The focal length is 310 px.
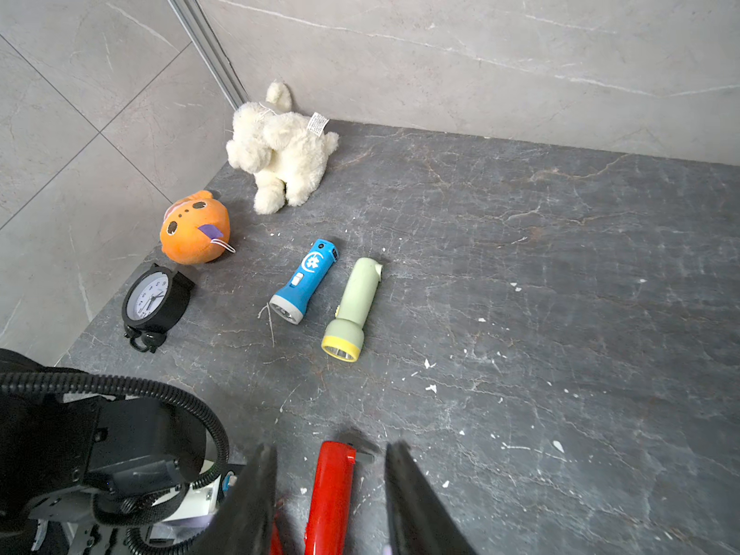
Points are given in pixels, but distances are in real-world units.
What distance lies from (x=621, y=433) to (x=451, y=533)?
0.301 meters

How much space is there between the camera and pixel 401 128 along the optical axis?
549 mm

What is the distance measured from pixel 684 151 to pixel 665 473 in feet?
1.063

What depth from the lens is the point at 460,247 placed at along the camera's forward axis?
0.407m

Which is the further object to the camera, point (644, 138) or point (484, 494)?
point (644, 138)

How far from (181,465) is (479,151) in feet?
1.611

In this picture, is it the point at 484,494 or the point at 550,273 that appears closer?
the point at 484,494

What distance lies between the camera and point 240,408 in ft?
1.243

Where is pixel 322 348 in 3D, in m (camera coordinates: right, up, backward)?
(-0.058, -0.078, -0.361)

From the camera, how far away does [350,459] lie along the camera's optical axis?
30.5 centimetres

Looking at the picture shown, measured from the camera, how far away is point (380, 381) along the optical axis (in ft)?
1.155

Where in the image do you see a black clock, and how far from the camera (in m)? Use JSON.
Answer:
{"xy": [154, 300], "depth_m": 0.474}

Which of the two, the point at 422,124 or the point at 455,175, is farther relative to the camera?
the point at 422,124

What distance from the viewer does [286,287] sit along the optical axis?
1.300 feet

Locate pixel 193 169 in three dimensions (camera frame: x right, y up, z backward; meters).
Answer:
(-0.421, 0.240, -0.692)

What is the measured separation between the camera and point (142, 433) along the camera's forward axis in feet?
0.584

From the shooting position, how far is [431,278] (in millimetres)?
397

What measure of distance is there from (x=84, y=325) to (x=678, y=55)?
38.87 inches
